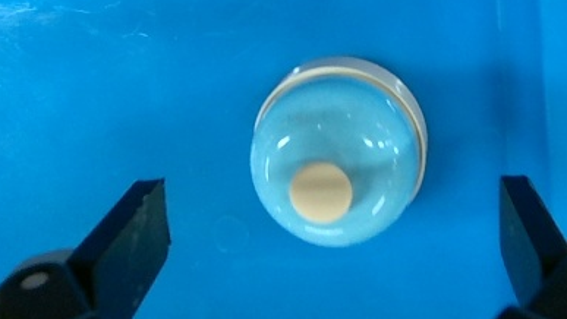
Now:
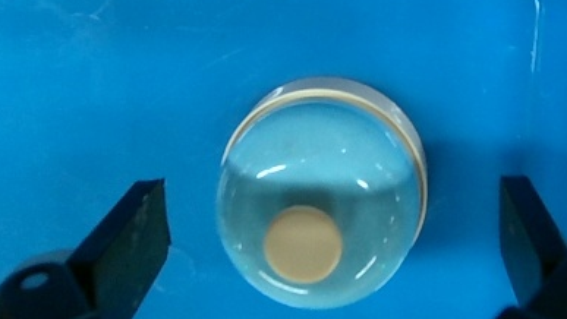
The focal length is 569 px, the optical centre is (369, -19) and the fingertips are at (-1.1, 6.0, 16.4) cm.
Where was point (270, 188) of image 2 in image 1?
[291, 151]
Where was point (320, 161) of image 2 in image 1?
[329, 126]
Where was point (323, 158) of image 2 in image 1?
[332, 123]
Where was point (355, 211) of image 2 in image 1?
[361, 162]
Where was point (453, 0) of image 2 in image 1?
out of view
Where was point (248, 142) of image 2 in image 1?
[271, 117]
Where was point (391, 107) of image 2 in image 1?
[387, 75]
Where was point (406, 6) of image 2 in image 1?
out of view
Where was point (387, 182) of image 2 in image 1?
[386, 136]
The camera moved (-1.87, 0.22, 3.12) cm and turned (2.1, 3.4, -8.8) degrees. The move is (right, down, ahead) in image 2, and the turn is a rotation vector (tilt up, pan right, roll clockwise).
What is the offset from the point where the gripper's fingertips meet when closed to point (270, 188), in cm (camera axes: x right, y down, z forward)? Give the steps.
In image 1: (291, 151)
Lens distortion: small
Corrected for the turn = (291, 151) rotated by (-2.1, -3.4, 8.8) degrees = (228, 159)
Disparity in x = 228 − 270 = -42 px
Pixels from centre = 228 − 369 = -141 px
Depth = (focal length × move right − pixels from centre × move ahead) / disparity = (569 × (-1.87) − (-141) × 3.12) / (-42) = (-1064.03 − (-439.92)) / (-42) = -624.11 / (-42) = 14.9 cm
Right of the camera = (x − centre x) × depth / focal length = (270 − 369) × 14.9 / 569 = -2.6 cm
Down from the camera = (y − centre y) × depth / focal length = (188 − (-19)) × 14.9 / 569 = 5.4 cm
Offset = (right, down, depth) − fingertips = (-2.6, 5.4, 14.9) − (-1.1, 6.0, 16.4) = (-1.5, -0.6, -1.5) cm
Between the fingers? yes
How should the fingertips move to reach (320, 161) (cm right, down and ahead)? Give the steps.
In image 1: (329, 126)
Lens distortion: small
Corrected for the turn = (329, 126) rotated by (-2.1, -3.4, 8.8) degrees = (271, 139)
Disparity in x = 271 − 320 = -49 px
Pixels from centre = 271 − 369 = -98 px
Depth = (focal length × move right − pixels from centre × move ahead) / disparity = (569 × (-1.87) − (-98) × 3.12) / (-49) = (-1064.03 − (-305.76)) / (-49) = -758.27 / (-49) = 15.5 cm
Right of the camera = (x − centre x) × depth / focal length = (320 − 369) × 15.5 / 569 = -1.3 cm
Down from the camera = (y − centre y) × depth / focal length = (161 − (-19)) × 15.5 / 569 = 4.9 cm
Offset = (right, down, depth) − fingertips = (-1.3, 4.9, 15.5) − (-1.1, 6.0, 16.4) = (-0.2, -1.1, -0.9) cm
Between the fingers? maybe
